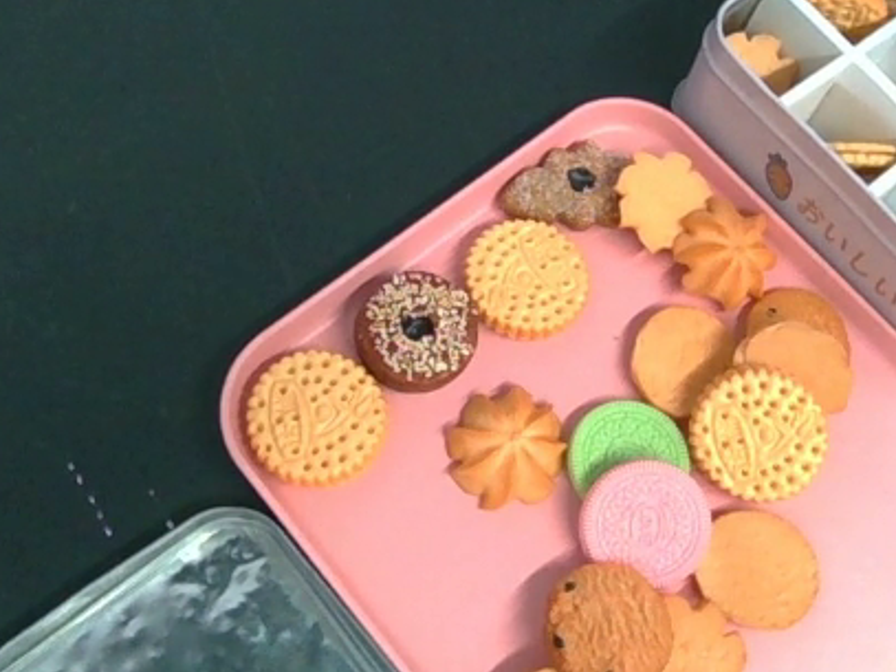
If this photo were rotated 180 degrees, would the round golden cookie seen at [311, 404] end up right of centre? Yes.
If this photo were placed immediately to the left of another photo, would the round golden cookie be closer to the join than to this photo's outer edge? No.
